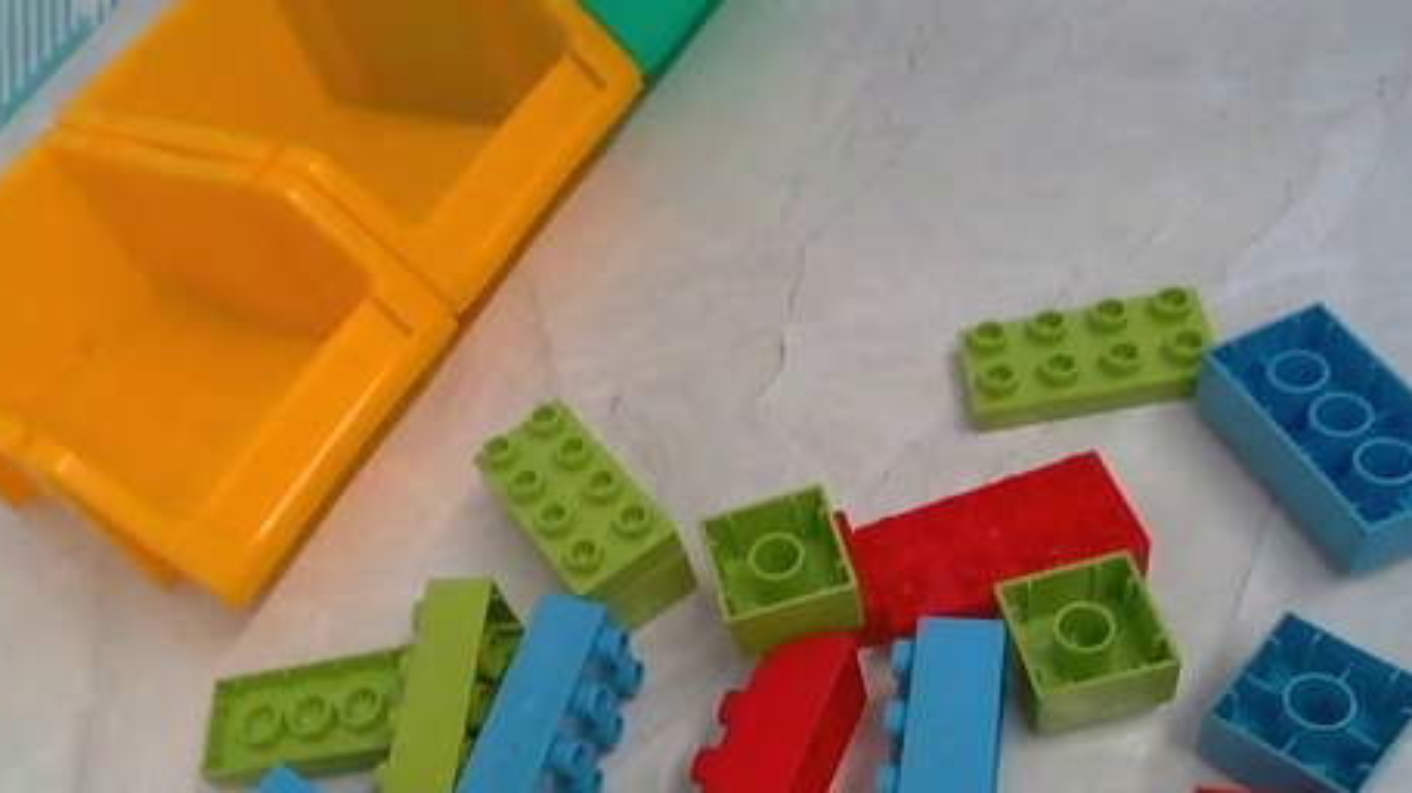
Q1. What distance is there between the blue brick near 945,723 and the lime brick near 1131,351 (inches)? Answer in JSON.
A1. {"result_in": 5.2}

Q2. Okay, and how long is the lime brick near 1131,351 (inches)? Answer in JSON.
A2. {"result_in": 2.4}

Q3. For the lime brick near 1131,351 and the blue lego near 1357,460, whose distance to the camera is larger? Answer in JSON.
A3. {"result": "lime brick"}

